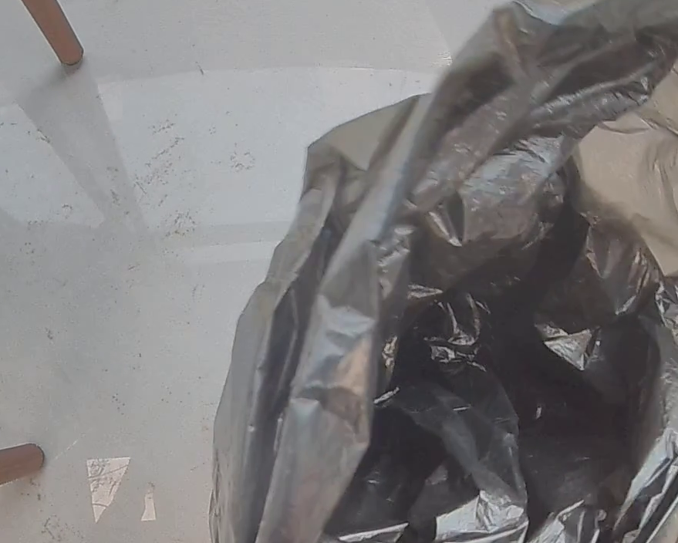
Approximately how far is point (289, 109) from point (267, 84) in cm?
3.8

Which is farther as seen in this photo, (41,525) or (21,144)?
(21,144)

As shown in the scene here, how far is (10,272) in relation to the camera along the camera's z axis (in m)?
0.302

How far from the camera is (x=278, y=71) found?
1.399 feet

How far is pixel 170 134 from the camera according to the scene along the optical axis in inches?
14.83

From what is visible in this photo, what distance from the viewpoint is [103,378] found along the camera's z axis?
0.307 meters

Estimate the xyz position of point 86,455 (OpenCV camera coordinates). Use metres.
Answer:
(-0.225, 0.159, 0.286)

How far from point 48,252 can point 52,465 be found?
20.6 centimetres

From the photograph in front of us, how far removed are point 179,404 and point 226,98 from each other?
1.013ft

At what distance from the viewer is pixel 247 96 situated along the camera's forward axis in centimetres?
40.9

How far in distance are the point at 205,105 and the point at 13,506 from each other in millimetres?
450

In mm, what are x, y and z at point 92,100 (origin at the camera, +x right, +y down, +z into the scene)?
(-235, -192, 363)

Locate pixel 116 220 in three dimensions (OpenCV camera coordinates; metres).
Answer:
(-0.200, -0.057, 0.343)

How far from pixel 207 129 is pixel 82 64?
0.540ft

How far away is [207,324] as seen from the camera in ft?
1.132

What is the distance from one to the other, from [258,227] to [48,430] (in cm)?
27.7

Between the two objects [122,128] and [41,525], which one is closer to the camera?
[41,525]

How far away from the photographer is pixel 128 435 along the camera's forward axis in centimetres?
30.2

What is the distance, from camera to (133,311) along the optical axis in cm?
32.8

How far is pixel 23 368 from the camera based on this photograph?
28.6 centimetres
